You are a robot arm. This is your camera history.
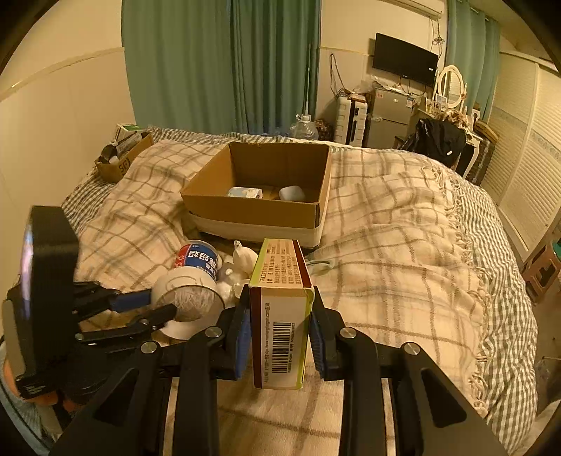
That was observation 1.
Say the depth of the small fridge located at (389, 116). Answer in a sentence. Its depth is about 1620 mm.
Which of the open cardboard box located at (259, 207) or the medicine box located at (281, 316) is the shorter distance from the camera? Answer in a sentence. The medicine box is closer.
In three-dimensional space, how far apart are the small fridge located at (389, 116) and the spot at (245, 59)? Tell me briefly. 1616 mm or so.
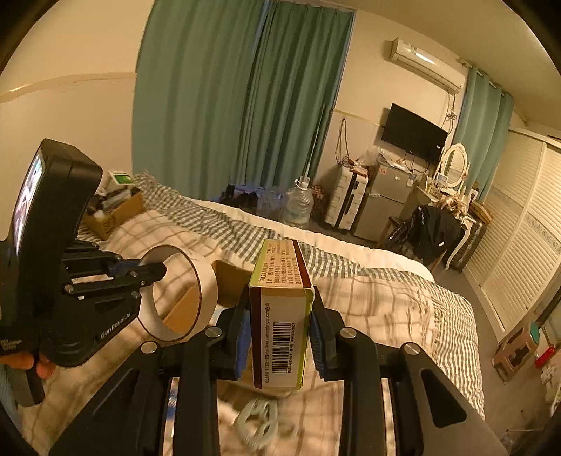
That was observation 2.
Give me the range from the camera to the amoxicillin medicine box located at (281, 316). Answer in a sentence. The depth is 96 mm.
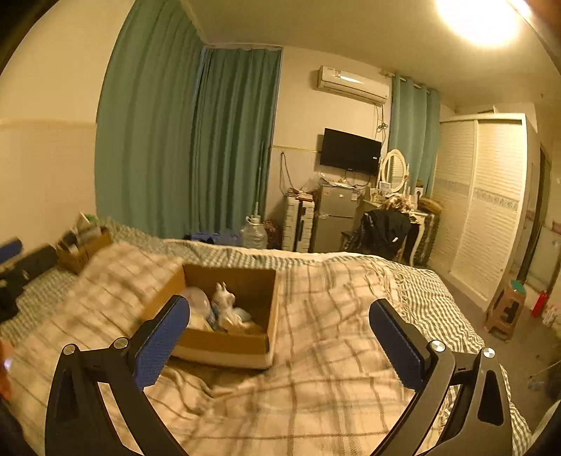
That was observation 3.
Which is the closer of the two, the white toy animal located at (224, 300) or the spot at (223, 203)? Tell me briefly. The white toy animal located at (224, 300), it seems.
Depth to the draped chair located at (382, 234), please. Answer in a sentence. It's 1415 mm away.
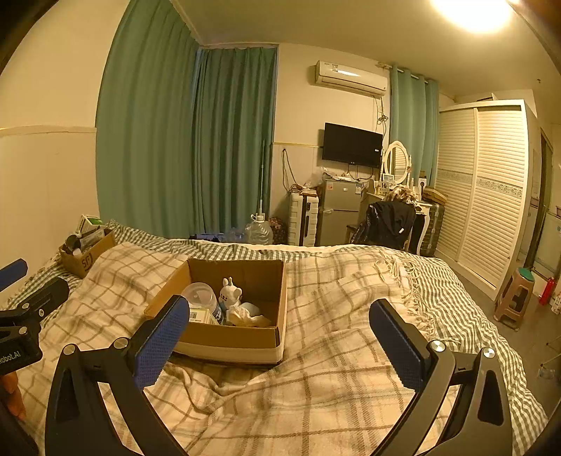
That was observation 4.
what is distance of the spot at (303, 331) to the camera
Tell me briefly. Maybe 373 mm.
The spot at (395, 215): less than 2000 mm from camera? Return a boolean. True
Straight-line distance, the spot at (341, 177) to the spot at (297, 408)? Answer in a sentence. It comes to 2210 mm.
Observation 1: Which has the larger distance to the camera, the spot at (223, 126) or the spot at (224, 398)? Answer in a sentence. The spot at (223, 126) is the farther one.
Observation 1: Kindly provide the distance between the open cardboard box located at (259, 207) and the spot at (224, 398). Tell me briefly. Straight line: 229 mm.
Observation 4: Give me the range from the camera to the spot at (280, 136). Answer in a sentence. I'd estimate 2262 mm.
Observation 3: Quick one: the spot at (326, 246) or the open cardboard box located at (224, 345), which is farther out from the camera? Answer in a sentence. The spot at (326, 246) sits farther back.
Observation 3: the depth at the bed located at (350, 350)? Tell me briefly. Around 294 mm.
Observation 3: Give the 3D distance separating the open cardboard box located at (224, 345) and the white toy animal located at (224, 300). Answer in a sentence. They're about 150 mm apart.
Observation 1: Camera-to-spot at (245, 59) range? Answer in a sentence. It's about 1757 mm away.
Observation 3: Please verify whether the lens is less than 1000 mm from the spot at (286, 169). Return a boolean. False
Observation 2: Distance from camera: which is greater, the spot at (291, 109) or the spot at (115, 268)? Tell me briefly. The spot at (291, 109), by depth.
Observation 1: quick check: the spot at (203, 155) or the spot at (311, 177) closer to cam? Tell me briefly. The spot at (311, 177), it seems.
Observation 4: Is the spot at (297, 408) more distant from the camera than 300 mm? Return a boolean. False
